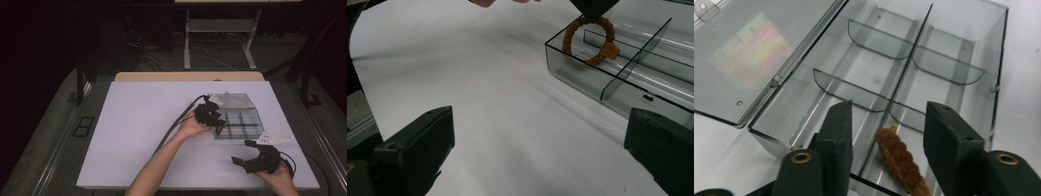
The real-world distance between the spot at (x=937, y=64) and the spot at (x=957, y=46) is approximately 1.9 inches.
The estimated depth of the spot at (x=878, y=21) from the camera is 9.1 inches.
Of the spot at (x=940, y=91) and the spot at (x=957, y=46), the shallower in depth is the spot at (x=940, y=91).
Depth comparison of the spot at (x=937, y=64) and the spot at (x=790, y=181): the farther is the spot at (x=937, y=64).
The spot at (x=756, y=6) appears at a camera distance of 8.8 inches.
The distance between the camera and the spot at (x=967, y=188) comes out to 3.0 inches.
